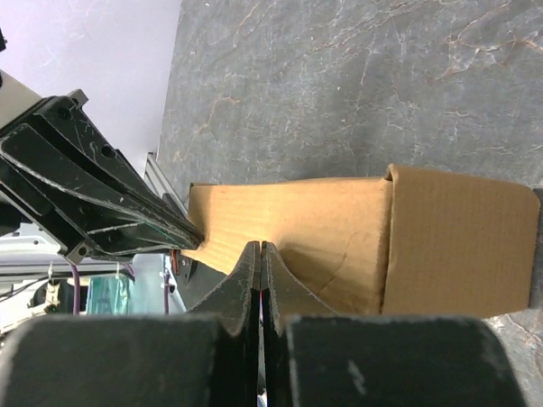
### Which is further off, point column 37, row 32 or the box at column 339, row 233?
Point column 37, row 32

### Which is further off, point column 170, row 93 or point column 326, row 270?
Point column 170, row 93

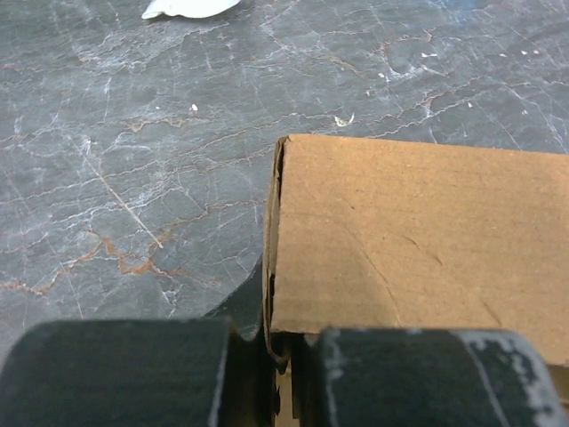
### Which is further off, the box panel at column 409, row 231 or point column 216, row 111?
Point column 216, row 111

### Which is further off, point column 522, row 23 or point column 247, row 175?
Point column 522, row 23

